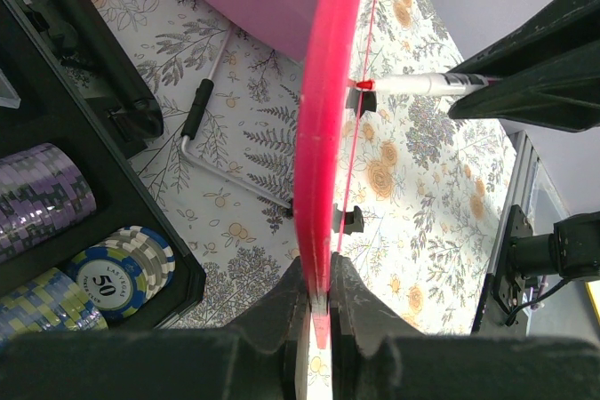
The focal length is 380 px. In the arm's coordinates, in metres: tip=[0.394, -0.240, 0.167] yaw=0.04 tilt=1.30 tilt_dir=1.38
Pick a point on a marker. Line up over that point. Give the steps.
Marker: pixel (431, 84)
Spot straight below the gripper: (180, 301)
Offset right in the image ≈ 0.030 m
Offset up in the image ≈ 0.080 m
Image right, in the arm's axes = (cos(yaw), sin(yaw)) = (cos(0.04), sin(0.04)) = (0.999, 0.040)
Image up, in the arm's axes = (-sin(yaw), cos(yaw)) = (-0.040, 0.999)
Move = offset right · image right + offset up · image up = 0.030 · (0.999, 0.040) + 0.080 · (-0.040, 0.999) = (0.027, 0.081) m
Target = tip + move = (0.394, -0.240) + (0.027, 0.081) = (0.421, -0.159) m
Length of the move = √(0.027² + 0.081²) = 0.085 m
Lined up before moving (within 0.02 m)? 0.085 ≥ 0.02, so no
